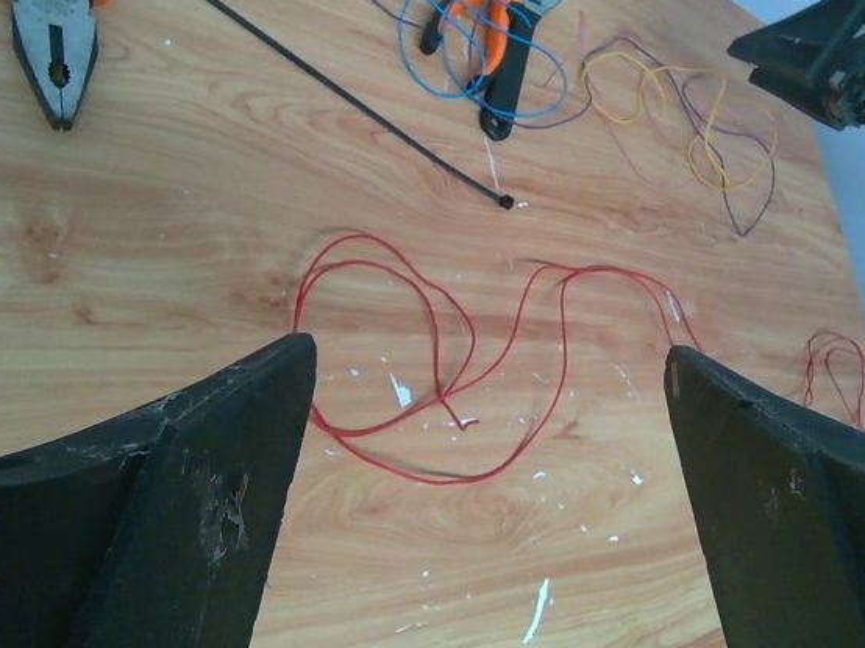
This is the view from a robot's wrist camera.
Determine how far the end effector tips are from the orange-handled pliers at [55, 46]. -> 23.4 centimetres
